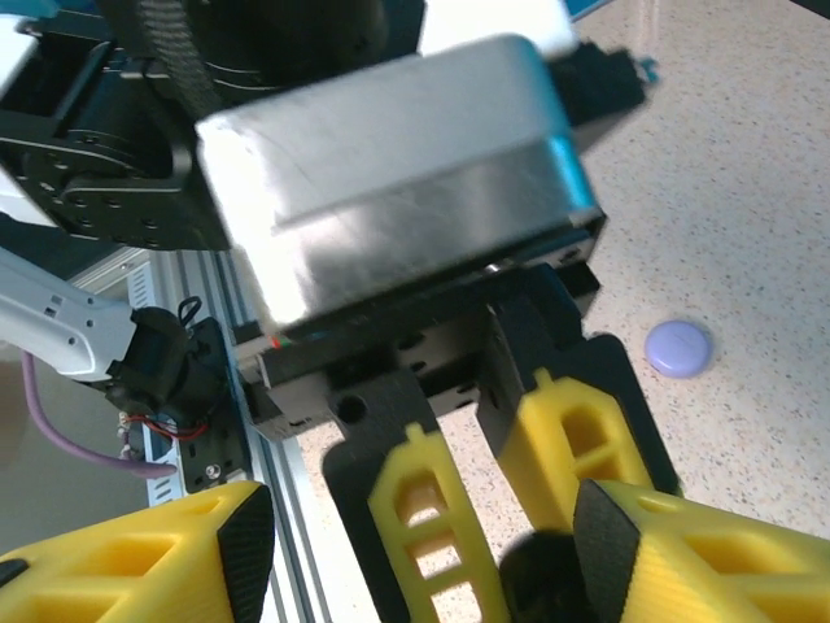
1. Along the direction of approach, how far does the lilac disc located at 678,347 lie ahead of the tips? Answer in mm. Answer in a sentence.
Counting only the direction the gripper points, the lilac disc located at 678,347 is ahead of the jaw tips by 289 mm.
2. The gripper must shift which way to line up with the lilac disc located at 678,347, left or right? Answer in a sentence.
To line up with the lilac disc located at 678,347, the gripper must shift right.
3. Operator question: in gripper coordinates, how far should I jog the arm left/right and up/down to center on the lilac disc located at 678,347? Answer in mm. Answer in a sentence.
In the tool frame, pointing the fingers straight at the lilac disc located at 678,347 calls for a shift of 210 mm to the right and 131 mm down.
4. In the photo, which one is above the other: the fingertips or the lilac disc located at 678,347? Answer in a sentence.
In the photo, the lilac disc located at 678,347 is above the fingertips.
